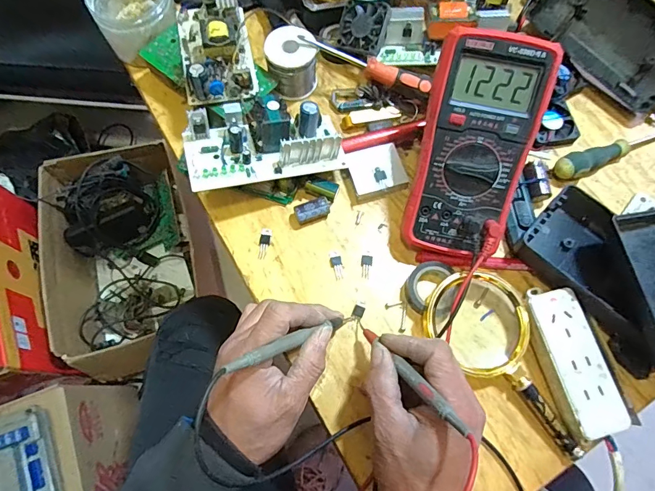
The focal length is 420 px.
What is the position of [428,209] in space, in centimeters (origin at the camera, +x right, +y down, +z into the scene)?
(9.0, -3.2, 37.4)

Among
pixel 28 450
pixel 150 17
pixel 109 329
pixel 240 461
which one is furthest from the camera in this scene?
pixel 109 329

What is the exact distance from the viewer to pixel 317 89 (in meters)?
0.472

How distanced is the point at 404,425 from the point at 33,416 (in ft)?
1.730

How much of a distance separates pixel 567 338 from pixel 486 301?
0.231 feet

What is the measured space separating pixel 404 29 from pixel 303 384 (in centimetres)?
37.9

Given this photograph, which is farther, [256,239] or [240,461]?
[256,239]

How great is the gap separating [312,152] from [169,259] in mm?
634

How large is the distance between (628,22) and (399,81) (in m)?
0.260

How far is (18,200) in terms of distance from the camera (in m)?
0.873

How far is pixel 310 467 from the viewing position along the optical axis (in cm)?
74.3

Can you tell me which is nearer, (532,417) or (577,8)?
(532,417)

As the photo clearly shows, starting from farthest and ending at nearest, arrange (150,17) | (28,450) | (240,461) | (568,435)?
(28,450)
(150,17)
(568,435)
(240,461)

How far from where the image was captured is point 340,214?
1.378 ft

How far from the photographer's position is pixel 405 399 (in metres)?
0.309

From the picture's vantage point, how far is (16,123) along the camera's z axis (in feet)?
3.238

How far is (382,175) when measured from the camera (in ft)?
1.362

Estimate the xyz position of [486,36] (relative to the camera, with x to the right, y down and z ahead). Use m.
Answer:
(0.123, -0.161, 0.327)

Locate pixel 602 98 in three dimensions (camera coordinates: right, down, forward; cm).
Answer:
(30.6, -16.4, 47.1)

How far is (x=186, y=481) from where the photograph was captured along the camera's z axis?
296 millimetres

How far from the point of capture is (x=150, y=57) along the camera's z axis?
441 millimetres

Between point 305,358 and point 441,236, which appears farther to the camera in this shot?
point 441,236

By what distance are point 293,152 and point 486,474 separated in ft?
1.052
